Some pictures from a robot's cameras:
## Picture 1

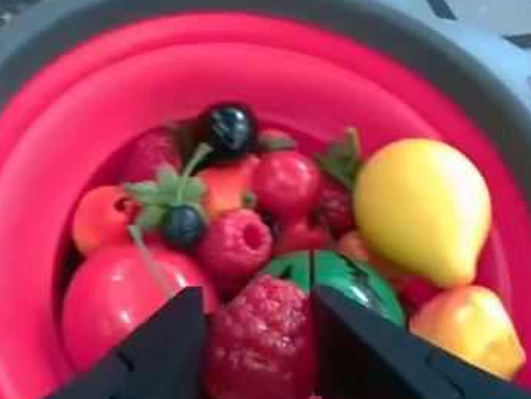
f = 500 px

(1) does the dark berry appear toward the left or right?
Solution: left
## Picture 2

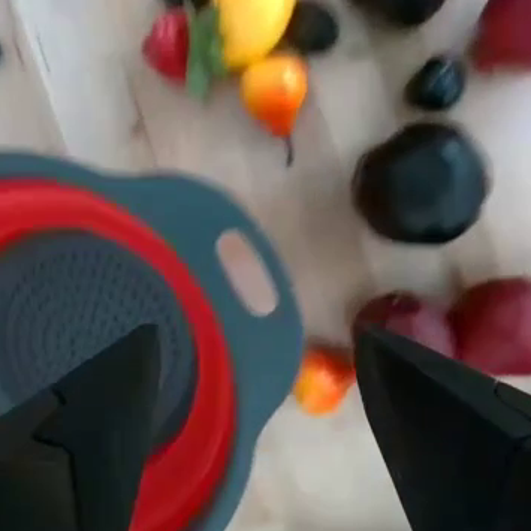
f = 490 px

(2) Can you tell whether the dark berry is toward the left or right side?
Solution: right
